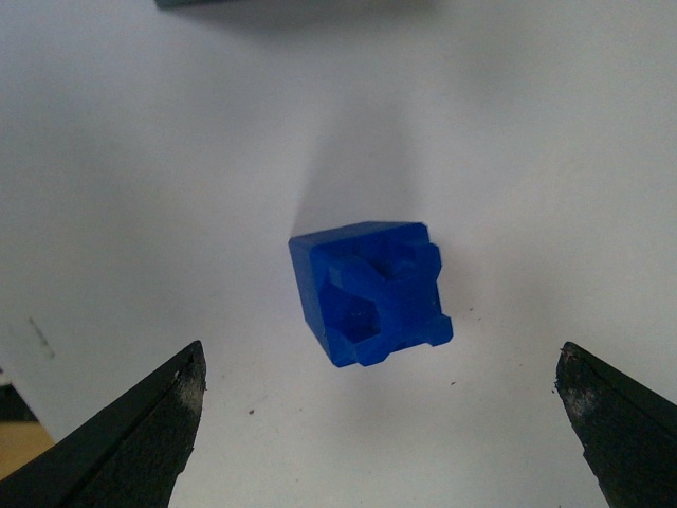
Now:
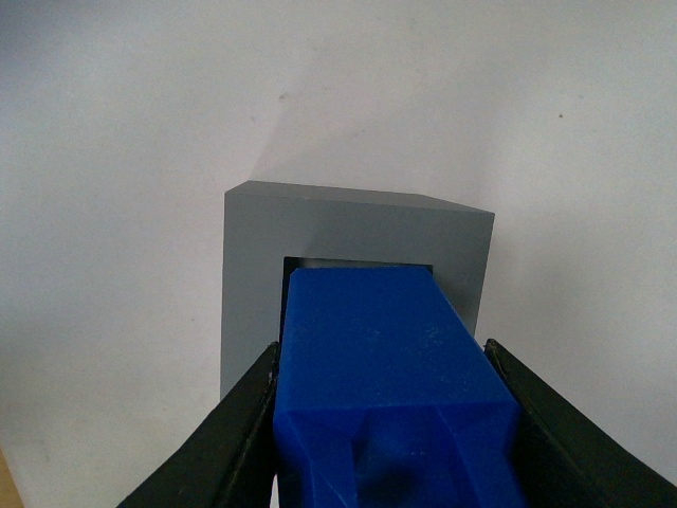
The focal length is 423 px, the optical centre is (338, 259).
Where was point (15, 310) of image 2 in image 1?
out of view
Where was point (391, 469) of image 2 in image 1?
moved
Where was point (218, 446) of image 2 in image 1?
on the gripper
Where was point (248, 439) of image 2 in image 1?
on the gripper
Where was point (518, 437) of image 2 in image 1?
on the gripper
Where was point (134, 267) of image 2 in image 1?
out of view
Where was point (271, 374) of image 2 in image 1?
on the gripper
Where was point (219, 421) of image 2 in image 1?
on the gripper
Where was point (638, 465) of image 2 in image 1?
on the gripper
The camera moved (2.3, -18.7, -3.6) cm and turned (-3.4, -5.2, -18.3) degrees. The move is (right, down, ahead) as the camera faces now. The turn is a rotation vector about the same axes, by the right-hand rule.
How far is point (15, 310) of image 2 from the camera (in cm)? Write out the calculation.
In image 1: out of view, so can't triangulate
Estimated depth ≈ 20.4 cm
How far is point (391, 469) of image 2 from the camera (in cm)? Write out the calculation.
In image 1: it moved, so can't triangulate
Estimated depth ≈ 7.3 cm
